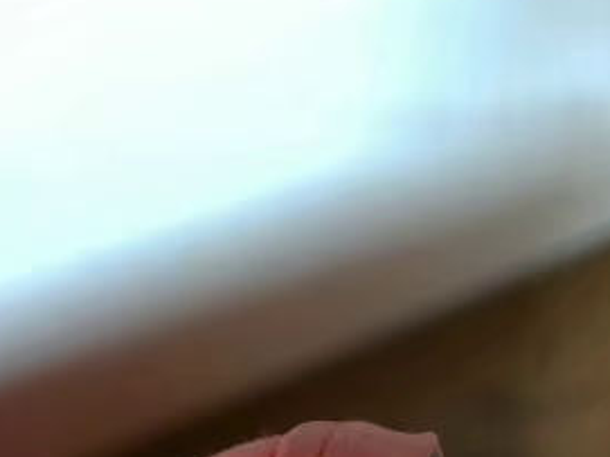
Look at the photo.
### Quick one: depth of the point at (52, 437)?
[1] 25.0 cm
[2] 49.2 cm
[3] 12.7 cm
[2]

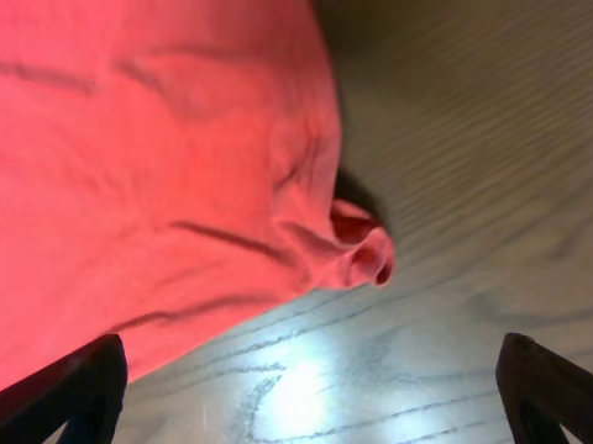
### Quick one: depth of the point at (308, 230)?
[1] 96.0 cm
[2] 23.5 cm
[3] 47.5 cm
[2]

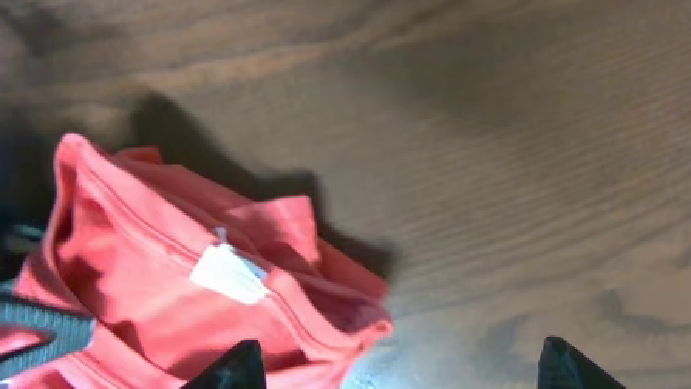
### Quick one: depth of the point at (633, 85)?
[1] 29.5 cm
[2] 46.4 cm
[1]

